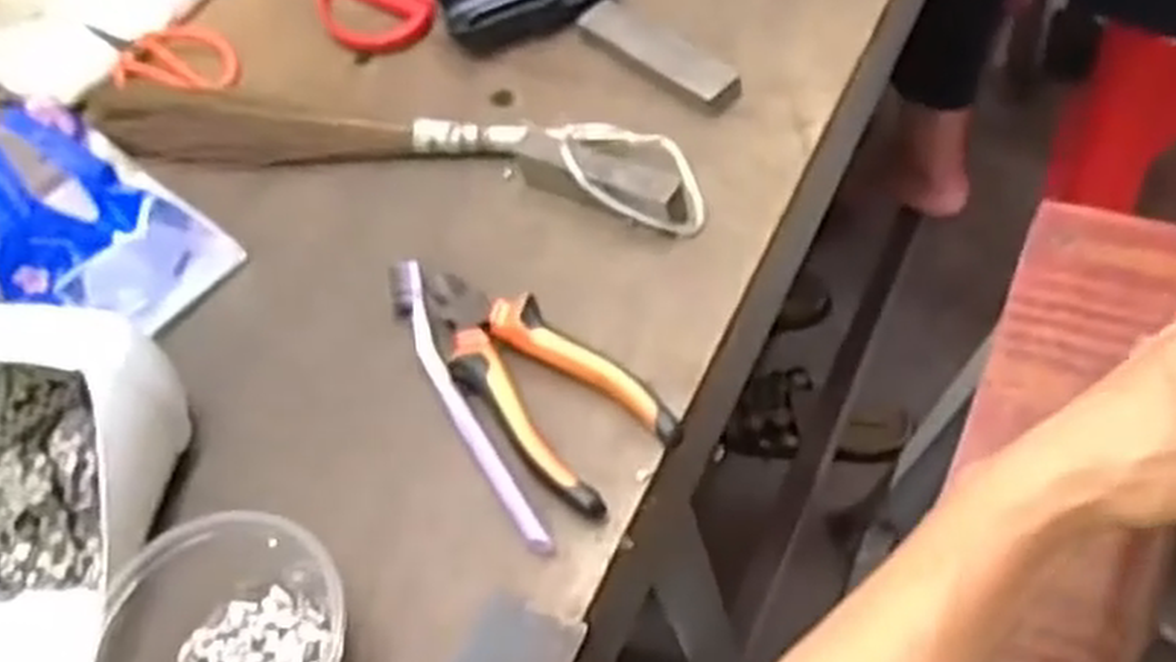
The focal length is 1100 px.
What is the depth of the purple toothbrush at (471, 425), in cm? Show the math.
Edge pixels: (397, 264), (539, 554)
True span across the line of sight ≈ 15.4 cm
Span in pixels = √((539 − 397)² + (554 − 264)²) = 323 px
Depth = focal length × true span / span in pixels = 1100 × 15.4 / 323 = 52.4 cm
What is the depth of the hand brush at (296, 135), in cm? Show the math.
Edge pixels: (93, 100), (700, 190)
True span across the line of sight ≈ 34.1 cm
Span in pixels = √((700 − 93)² + (190 − 100)²) = 614 px
Depth = focal length × true span / span in pixels = 1100 × 34.1 / 614 = 61.1 cm
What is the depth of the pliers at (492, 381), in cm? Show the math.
Edge pixels: (429, 274), (601, 520)
True span across the line of sight ≈ 14.2 cm
Span in pixels = √((601 − 429)² + (520 − 274)²) = 300 px
Depth = focal length × true span / span in pixels = 1100 × 14.2 / 300 = 52.1 cm
